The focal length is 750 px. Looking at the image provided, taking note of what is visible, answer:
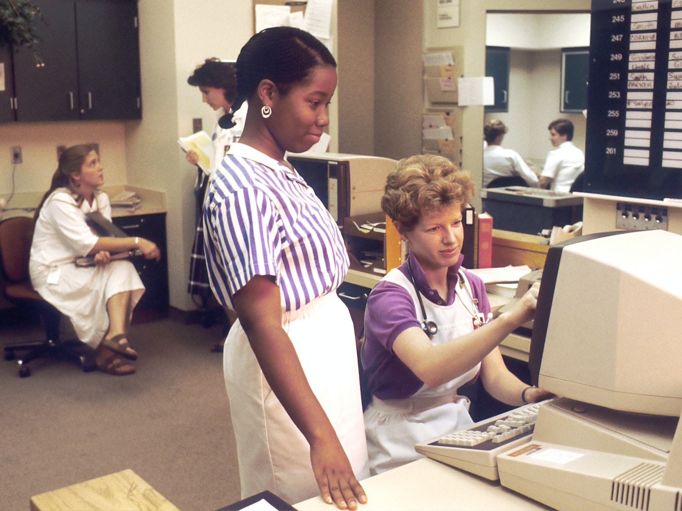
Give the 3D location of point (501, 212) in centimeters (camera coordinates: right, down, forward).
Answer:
(109, -29, 509)

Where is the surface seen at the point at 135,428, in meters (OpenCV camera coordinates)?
(-0.93, 0.78, 3.37)

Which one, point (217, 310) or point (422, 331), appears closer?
point (422, 331)

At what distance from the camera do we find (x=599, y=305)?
42.7 inches

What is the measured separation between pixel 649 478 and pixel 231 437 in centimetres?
250

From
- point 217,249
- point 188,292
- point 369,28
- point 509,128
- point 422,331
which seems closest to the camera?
point 217,249

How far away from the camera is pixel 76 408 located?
11.8ft

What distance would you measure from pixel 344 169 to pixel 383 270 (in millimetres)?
499

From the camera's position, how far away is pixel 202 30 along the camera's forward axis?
4725 millimetres

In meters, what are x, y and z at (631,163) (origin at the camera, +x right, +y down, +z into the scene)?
(0.89, -0.28, 2.28)

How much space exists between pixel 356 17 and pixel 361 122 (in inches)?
34.6

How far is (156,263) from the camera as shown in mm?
5028

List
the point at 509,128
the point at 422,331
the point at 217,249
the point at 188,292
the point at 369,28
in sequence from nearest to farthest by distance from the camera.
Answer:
the point at 217,249 → the point at 422,331 → the point at 188,292 → the point at 369,28 → the point at 509,128

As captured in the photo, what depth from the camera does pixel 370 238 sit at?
10.1ft

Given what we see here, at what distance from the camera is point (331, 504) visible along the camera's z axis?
3.85ft

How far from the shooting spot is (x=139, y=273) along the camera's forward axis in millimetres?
4986

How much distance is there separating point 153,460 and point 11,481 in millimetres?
531

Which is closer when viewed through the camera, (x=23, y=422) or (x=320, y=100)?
(x=320, y=100)

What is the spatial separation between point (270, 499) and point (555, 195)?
13.1 feet

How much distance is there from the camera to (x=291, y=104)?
1277 mm

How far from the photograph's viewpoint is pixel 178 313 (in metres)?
5.07

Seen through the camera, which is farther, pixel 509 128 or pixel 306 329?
pixel 509 128

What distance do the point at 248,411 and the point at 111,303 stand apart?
2923 mm
